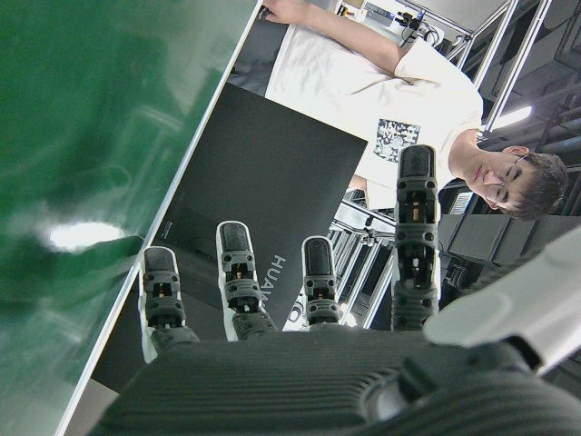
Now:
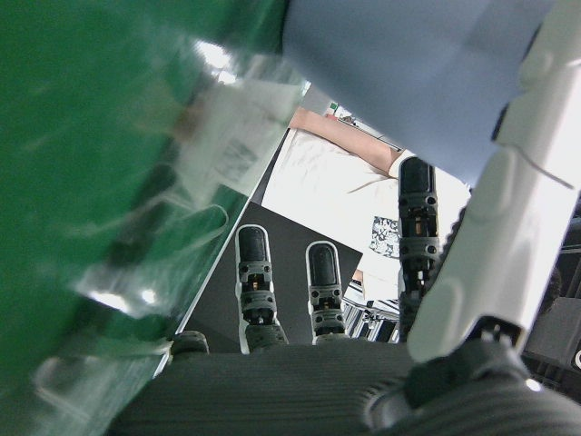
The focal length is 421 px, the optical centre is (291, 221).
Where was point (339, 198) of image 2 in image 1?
[341, 100]
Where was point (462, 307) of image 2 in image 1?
moved
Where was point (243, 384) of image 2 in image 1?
on the gripper
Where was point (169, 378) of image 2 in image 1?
on the gripper
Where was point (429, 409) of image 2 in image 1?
on the gripper
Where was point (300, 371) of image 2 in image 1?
on the gripper
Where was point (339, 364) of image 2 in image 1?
on the gripper
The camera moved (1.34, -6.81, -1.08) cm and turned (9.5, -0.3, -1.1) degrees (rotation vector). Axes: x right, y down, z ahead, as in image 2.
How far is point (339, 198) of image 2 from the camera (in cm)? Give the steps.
Same point in image 1: (341, 100)
Lens distortion: small
Without the rotation = (341, 100) rotated by (-9.5, 0.3, 1.1) degrees = (343, 174)
Parallax in y = 174 − 198 = -24 px
Pixels from centre = 174 − 221 = -47 px
Depth = (focal length × move down − pixels from centre × move ahead) / parallax = (421 × (-6.81) − (-47) × (-1.08)) / (-24) = (-2867.01 − 50.76) / (-24) = -2917.77 / (-24) = 121.6 cm
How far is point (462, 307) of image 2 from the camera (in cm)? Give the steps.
Same point in image 1: it moved, so can't triangulate
Depth ≈ 6.8 cm
